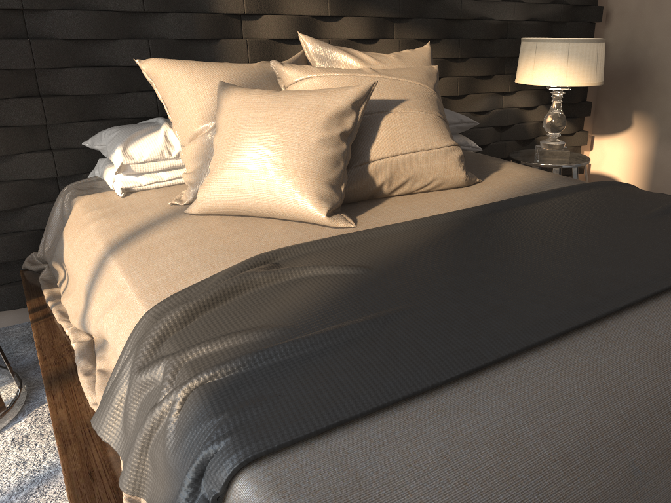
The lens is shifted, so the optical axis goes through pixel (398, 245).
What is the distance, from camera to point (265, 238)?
1.52 metres

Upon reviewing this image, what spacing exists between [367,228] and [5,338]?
5.37 ft

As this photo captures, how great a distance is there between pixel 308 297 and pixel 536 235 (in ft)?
2.13

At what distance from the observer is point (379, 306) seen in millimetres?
1127

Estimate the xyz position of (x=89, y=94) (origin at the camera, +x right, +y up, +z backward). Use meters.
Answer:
(-1.18, 0.57, -2.19)

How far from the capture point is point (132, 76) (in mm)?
2280

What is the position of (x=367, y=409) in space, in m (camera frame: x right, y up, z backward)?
(-0.05, -0.25, -0.87)

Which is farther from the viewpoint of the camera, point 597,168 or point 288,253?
point 597,168

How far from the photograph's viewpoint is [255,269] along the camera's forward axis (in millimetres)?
1233

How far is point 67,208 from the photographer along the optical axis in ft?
6.88

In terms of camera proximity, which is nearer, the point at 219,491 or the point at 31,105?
the point at 219,491

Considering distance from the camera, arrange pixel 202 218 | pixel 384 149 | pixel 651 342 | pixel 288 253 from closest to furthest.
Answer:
pixel 651 342 < pixel 288 253 < pixel 202 218 < pixel 384 149

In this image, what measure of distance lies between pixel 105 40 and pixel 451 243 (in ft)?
5.43

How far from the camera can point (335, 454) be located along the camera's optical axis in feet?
2.66

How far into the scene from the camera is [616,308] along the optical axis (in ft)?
3.79

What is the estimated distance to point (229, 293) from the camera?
3.85ft

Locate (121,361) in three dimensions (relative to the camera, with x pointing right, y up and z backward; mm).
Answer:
(-563, -236, -1170)

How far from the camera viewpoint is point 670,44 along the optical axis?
355 centimetres

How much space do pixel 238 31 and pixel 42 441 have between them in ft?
5.67

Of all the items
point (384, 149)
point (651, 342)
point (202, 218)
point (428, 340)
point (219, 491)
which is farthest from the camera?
point (384, 149)

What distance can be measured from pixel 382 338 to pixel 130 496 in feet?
1.95

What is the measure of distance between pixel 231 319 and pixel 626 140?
3483 millimetres
